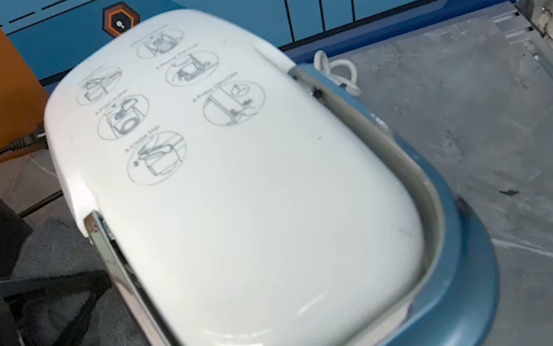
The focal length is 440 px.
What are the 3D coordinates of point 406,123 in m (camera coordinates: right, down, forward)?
(0.123, -0.045, 0.470)

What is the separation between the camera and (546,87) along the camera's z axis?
46.6cm

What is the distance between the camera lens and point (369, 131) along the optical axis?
0.478ft

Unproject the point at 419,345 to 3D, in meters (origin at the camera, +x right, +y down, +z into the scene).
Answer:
(0.032, 0.037, 0.107)

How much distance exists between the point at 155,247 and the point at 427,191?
0.078m

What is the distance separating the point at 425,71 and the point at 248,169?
1.369 ft

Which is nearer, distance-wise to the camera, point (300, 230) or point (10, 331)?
point (300, 230)

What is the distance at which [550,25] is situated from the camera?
55.9 cm

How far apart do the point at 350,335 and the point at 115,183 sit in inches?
3.60

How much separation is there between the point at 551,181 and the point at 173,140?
0.347m

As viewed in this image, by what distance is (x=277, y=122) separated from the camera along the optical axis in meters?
0.148

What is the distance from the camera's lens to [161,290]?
0.400 ft

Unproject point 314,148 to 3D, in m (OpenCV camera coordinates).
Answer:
(0.010, -0.007, 0.138)

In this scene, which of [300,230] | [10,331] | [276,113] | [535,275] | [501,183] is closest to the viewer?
[300,230]

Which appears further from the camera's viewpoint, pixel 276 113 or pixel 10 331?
pixel 10 331

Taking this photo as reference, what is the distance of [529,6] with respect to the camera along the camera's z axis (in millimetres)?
566

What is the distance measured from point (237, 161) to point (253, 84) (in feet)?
0.111

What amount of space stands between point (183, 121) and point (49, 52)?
17.82 inches

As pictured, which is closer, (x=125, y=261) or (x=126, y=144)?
(x=125, y=261)

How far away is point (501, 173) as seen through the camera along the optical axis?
1.340ft

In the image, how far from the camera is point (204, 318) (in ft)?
0.374

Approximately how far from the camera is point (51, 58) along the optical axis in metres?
0.525

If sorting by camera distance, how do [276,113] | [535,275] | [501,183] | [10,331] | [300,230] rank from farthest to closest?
[501,183], [535,275], [10,331], [276,113], [300,230]
